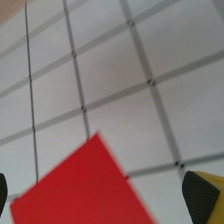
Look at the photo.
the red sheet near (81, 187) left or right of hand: left
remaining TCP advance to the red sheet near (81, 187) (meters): 0.105
